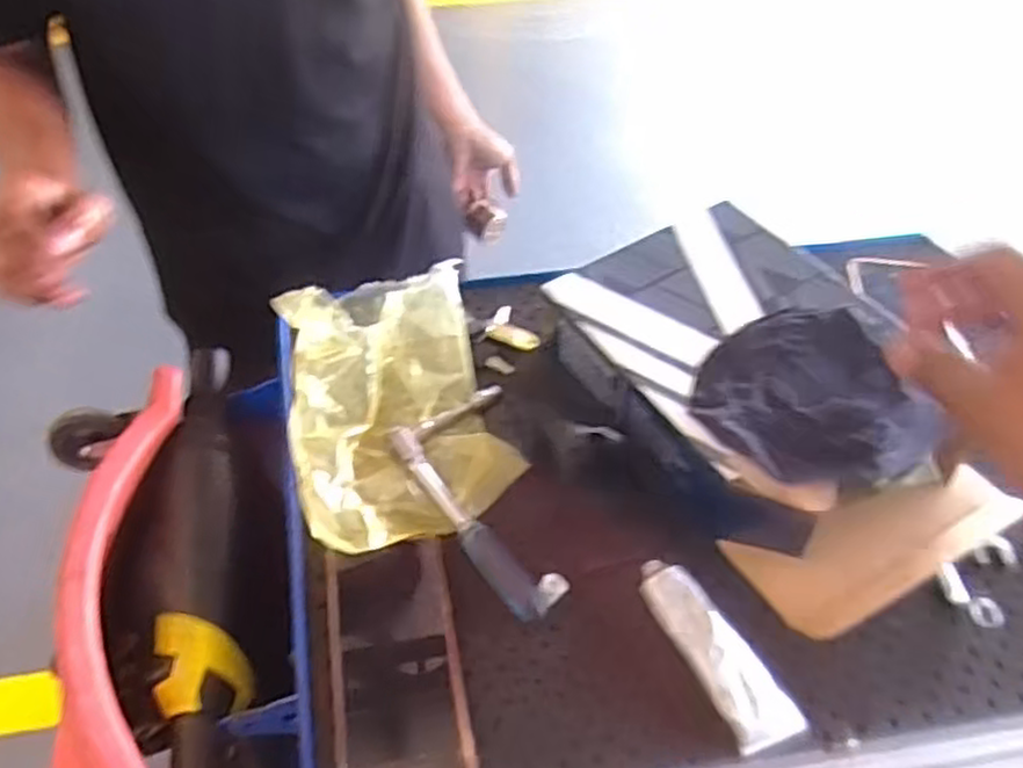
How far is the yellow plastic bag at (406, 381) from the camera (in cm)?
66.2
